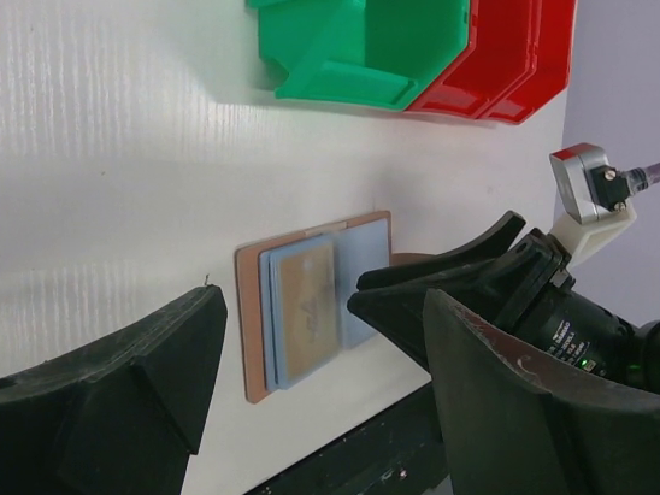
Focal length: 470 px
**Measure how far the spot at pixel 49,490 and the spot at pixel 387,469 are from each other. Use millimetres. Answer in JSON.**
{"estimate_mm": 445}

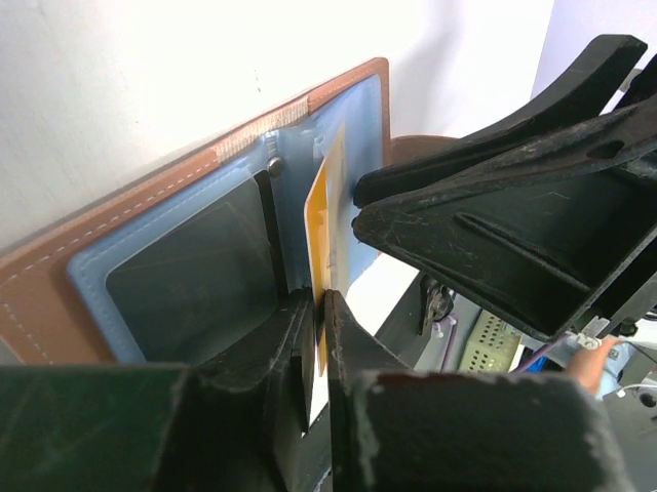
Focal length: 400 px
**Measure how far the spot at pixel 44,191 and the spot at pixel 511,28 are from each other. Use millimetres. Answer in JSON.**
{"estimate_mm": 387}

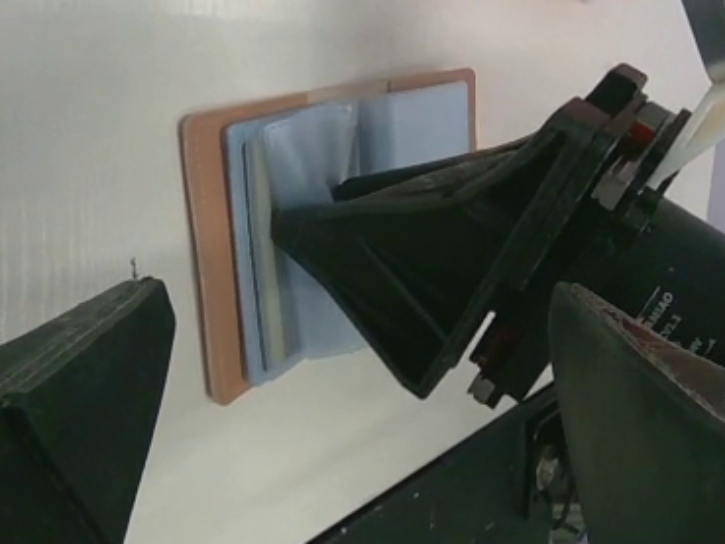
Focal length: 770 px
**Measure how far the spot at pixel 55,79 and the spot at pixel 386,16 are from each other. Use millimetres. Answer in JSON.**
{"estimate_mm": 147}

